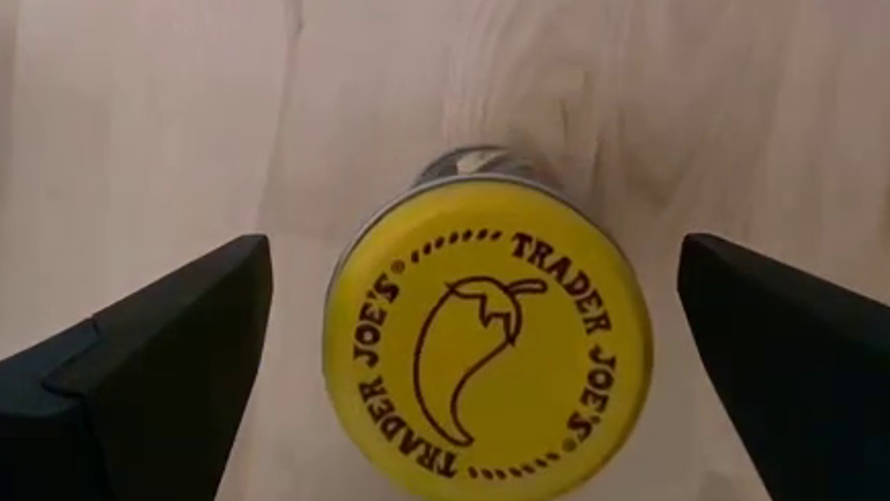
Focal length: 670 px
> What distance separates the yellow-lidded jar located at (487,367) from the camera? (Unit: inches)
3.5 in.
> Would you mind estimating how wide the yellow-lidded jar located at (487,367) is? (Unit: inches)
1.8 in.
